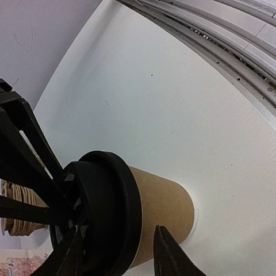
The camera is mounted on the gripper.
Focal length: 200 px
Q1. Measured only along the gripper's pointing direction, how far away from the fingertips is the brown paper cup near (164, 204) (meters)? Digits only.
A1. 0.030

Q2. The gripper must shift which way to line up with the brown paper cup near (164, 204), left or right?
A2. right

